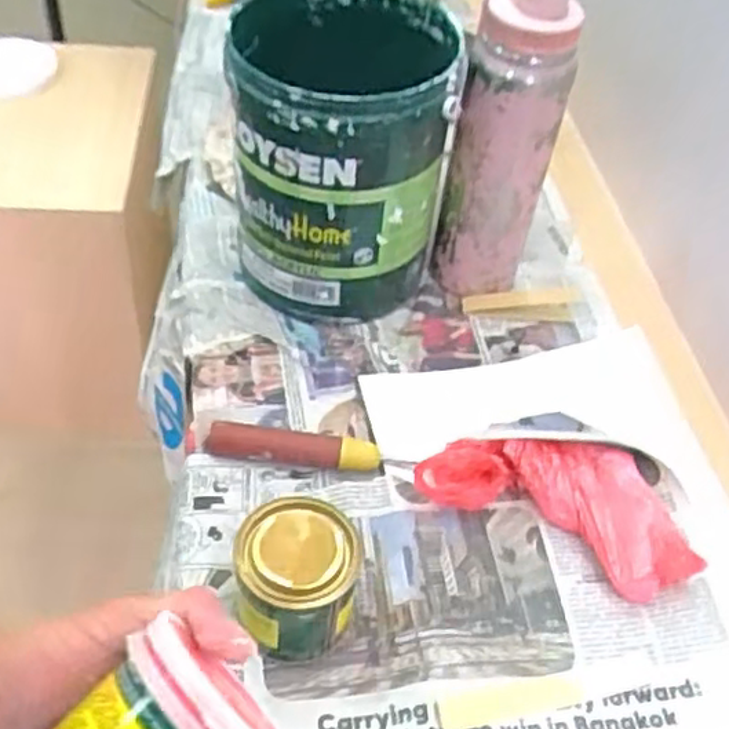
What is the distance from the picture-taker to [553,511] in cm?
58.8

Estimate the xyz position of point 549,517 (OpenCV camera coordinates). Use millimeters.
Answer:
(126, 105, 591)

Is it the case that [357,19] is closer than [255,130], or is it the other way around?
[255,130]

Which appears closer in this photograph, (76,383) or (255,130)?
(255,130)

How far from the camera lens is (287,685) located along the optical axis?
513mm

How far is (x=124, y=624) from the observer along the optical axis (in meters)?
0.338

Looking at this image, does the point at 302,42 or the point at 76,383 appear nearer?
the point at 302,42

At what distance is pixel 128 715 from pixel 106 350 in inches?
56.66

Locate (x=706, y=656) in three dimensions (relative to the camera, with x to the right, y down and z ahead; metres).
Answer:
(0.215, 0.184, 0.545)

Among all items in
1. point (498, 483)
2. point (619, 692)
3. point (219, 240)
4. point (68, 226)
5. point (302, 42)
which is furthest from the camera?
point (68, 226)

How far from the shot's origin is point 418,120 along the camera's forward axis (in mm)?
590

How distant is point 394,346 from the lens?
2.337 ft

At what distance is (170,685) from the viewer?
29.2cm

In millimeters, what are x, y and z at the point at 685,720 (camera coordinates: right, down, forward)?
(192, 213, 518)

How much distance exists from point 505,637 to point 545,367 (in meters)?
0.242

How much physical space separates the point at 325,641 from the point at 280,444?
0.492 feet

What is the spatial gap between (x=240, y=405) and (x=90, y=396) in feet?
3.771

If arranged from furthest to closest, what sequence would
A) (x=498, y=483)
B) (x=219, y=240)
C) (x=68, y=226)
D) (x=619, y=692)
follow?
(x=68, y=226), (x=219, y=240), (x=498, y=483), (x=619, y=692)

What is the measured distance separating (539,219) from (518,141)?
148 mm

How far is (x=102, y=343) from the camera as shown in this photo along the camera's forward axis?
165.8 cm

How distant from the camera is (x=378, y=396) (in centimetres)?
67.3

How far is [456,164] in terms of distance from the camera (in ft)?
2.207

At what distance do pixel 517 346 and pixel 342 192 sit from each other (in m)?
0.211
